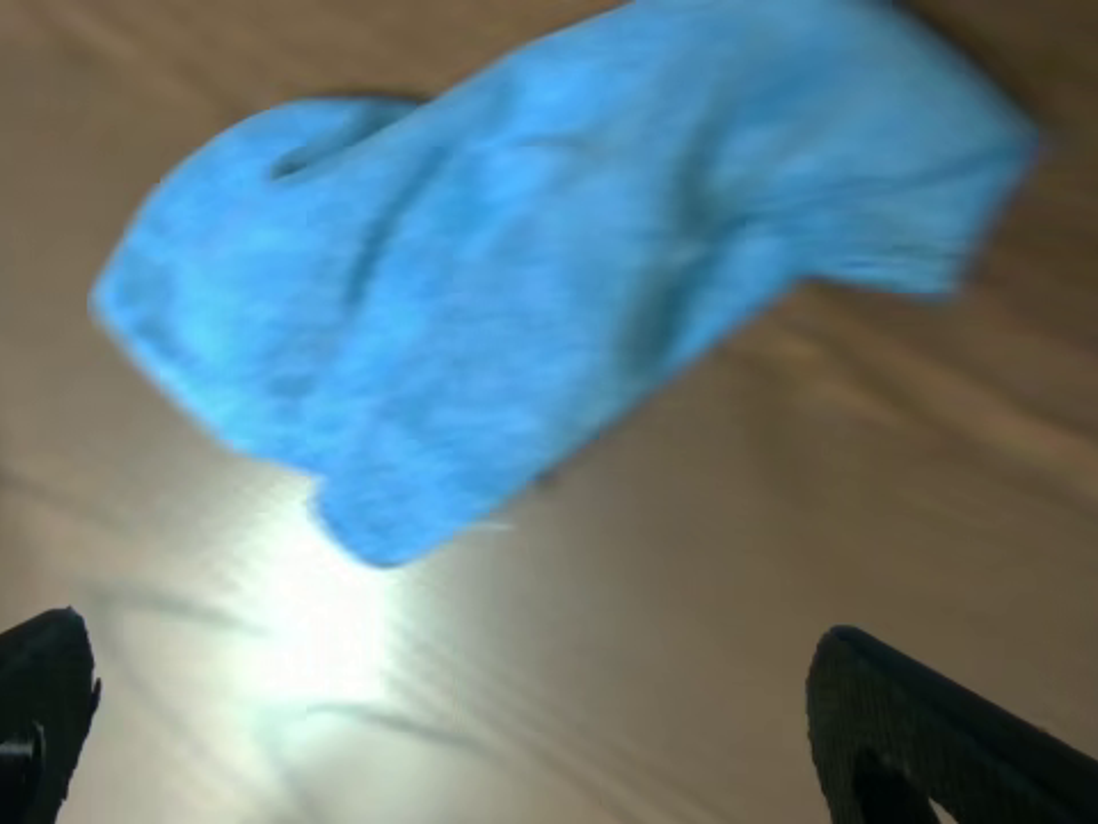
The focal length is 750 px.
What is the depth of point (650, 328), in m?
0.236
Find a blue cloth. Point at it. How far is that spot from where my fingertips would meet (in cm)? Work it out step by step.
Where the fingertips would meet: pixel (444, 681), depth ≈ 9.5 cm
Blue cloth: pixel (415, 282), depth ≈ 26.9 cm
Ahead = object depth − fingertip depth = 26.9 − 9.5 = 17.4 cm
Right of the fingertips ≈ -1.1 cm
Down from the fingertips ≈ -8.0 cm
Total distance = √(ahead² + right² + down²) = √(17.4² + (-1.1)² + (-8.0)²) = 19.2 cm
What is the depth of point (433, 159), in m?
0.259
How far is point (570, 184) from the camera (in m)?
0.233
